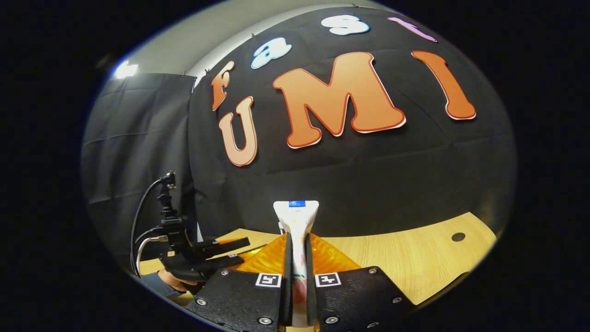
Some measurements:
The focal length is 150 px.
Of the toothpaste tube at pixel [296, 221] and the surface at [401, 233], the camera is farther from the surface at [401, 233].
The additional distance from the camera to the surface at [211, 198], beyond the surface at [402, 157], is 41 cm.
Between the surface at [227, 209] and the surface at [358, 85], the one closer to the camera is the surface at [358, 85].
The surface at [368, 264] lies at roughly 28 cm from the camera.
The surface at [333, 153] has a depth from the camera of 40 cm.
